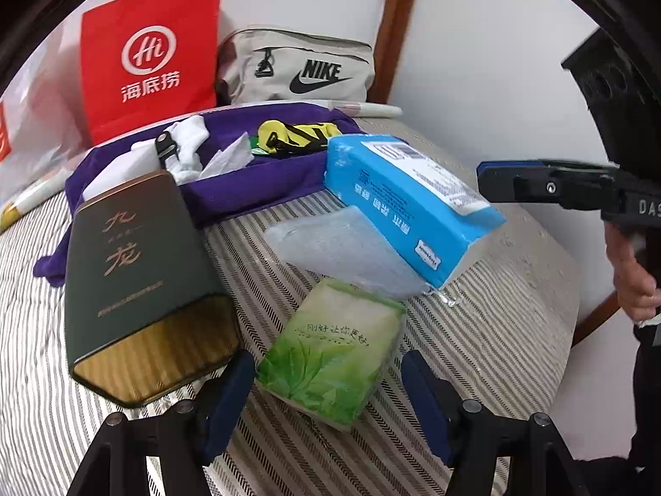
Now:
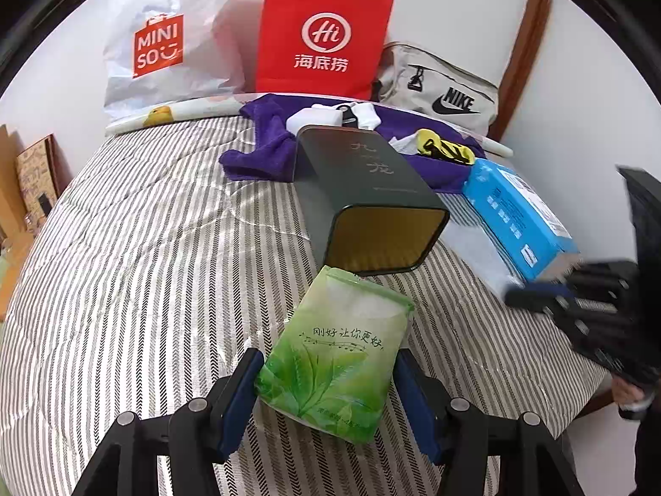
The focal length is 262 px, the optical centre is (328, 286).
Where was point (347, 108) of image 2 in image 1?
[166, 135]
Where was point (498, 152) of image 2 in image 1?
[381, 115]
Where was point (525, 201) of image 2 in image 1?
[407, 179]
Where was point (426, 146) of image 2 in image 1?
[269, 143]
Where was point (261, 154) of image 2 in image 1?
[58, 254]
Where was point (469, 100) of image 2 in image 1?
[334, 67]
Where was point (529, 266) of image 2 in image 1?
[431, 269]
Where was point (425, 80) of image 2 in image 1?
[276, 61]
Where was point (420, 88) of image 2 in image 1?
[271, 72]
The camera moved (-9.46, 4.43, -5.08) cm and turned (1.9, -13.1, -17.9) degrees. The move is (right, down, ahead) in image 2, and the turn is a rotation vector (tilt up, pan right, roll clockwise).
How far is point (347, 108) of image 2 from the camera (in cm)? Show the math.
In image 1: (166, 135)
Lens distortion: too large to triangulate
Depth by eye ≈ 29.6 cm
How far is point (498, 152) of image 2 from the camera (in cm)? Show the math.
In image 1: (381, 115)
Lens distortion: too large to triangulate
Depth by eye ≈ 50.1 cm
